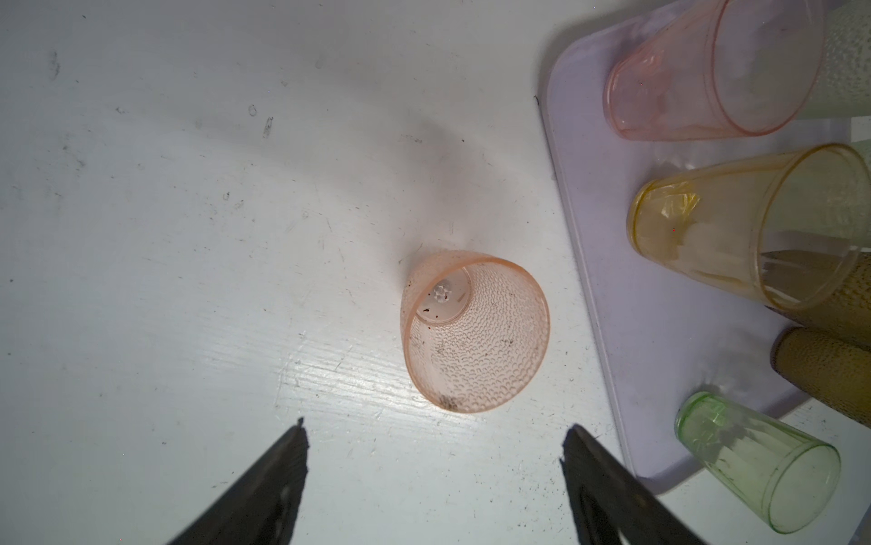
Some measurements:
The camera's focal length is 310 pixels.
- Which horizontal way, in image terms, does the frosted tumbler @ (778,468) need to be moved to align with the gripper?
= left
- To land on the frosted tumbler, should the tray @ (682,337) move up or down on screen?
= down
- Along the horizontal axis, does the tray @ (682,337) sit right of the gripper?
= yes
